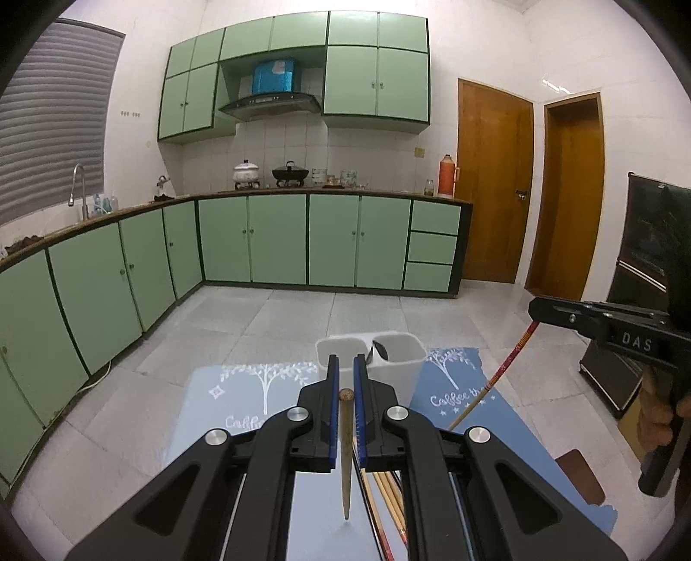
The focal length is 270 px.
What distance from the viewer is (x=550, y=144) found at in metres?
1.74

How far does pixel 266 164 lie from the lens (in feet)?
7.11

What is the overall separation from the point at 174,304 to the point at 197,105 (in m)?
1.66

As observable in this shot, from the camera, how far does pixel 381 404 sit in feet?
0.29

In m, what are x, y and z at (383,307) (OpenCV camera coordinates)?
(0.268, 0.099, 1.876)

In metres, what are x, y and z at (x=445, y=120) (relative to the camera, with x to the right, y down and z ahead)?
(0.914, -1.588, 1.921)

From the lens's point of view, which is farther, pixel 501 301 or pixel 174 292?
pixel 501 301

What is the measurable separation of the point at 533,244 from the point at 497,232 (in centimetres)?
43.7

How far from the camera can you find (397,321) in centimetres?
169.8

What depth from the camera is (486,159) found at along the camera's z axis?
2.04 meters

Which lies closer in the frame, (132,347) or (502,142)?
(132,347)

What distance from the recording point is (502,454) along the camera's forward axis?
0.05 meters

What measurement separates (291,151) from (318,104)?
52.7cm

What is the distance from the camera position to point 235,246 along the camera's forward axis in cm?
195.7

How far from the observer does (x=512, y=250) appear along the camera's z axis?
2406mm

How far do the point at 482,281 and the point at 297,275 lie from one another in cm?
184.1

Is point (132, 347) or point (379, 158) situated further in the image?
point (379, 158)
